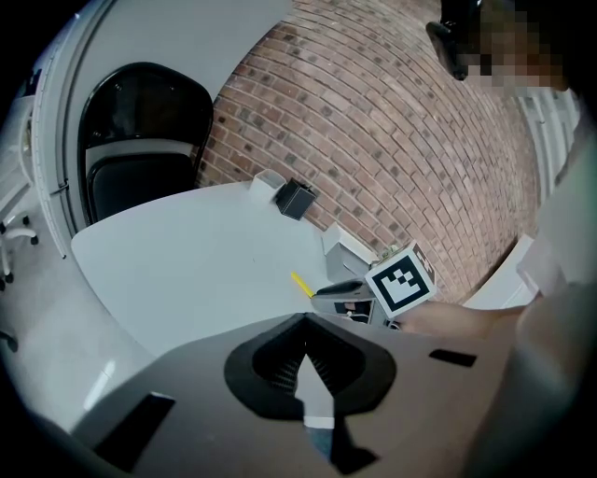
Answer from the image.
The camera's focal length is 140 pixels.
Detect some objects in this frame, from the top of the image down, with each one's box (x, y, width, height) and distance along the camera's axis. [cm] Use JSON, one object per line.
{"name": "white box", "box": [249, 169, 36, 34], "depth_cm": 45.4}
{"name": "black box", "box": [276, 178, 40, 42], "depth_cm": 47.3}
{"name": "white box", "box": [322, 222, 56, 42], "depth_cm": 47.7}
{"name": "white box", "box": [365, 241, 72, 77], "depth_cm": 13.7}

